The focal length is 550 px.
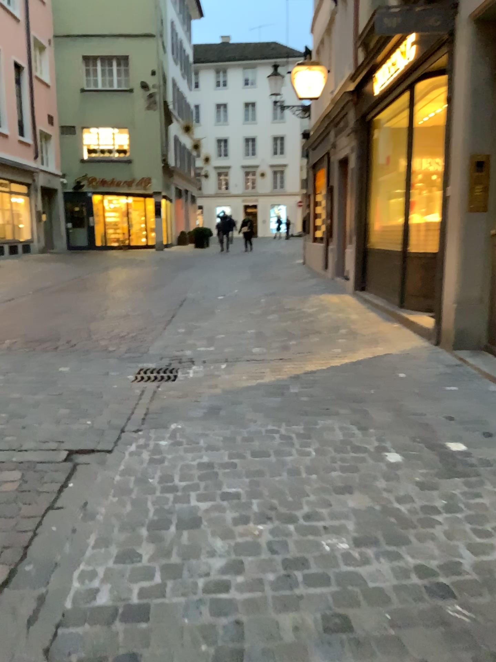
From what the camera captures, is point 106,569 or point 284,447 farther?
point 284,447

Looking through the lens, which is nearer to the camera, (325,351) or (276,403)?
(276,403)

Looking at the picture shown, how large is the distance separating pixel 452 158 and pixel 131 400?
131 inches

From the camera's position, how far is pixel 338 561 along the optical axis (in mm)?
2002

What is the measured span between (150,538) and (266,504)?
53 centimetres

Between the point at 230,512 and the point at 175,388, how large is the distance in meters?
1.81

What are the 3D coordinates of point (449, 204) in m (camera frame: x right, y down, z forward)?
(1.76, -1.03, 4.75)

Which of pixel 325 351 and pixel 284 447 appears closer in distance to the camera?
pixel 284 447

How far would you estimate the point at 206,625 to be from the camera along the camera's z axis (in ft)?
5.58

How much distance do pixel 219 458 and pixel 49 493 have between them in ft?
2.80

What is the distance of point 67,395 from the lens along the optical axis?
3.90 m

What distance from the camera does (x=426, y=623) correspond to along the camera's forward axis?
1.68 meters

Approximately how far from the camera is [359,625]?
5.51 feet

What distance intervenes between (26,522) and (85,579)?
1.67 ft

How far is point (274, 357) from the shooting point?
15.8ft

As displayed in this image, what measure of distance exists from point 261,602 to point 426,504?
3.09 ft

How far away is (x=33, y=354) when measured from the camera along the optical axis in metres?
4.96

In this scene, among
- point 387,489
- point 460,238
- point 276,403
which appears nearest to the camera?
point 387,489

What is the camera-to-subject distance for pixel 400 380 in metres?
4.09

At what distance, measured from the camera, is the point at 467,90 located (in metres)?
4.53

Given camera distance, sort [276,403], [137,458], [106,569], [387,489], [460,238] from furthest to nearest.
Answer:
[460,238]
[276,403]
[137,458]
[387,489]
[106,569]

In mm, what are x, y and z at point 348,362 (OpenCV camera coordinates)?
(853, 321, 4594)

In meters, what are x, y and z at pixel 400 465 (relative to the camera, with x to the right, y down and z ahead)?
(0.77, 0.71, 2.75)
